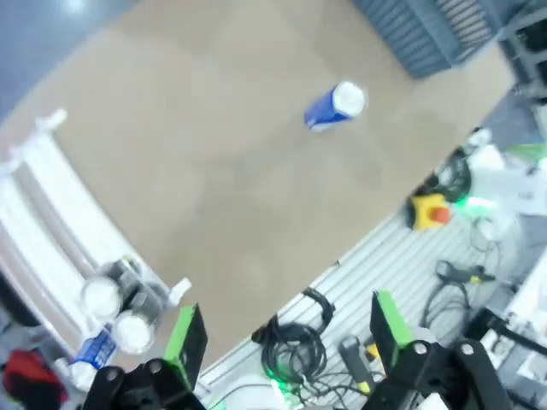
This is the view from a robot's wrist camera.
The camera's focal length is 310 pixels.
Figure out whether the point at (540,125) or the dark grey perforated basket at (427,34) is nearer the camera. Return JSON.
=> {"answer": "dark grey perforated basket at (427,34)"}
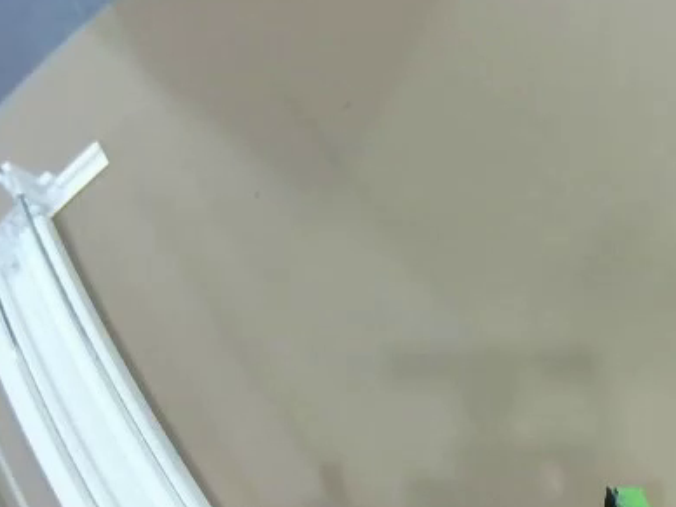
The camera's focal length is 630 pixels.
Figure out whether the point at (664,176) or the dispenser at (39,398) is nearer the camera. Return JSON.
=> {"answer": "point at (664,176)"}
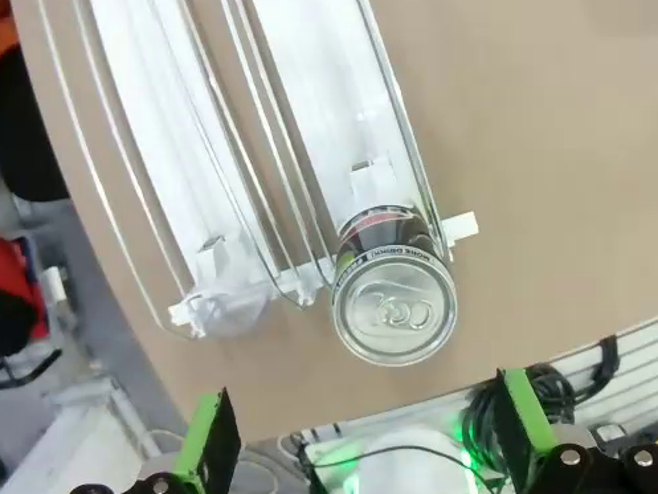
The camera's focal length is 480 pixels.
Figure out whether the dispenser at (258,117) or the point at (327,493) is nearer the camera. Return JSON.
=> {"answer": "dispenser at (258,117)"}
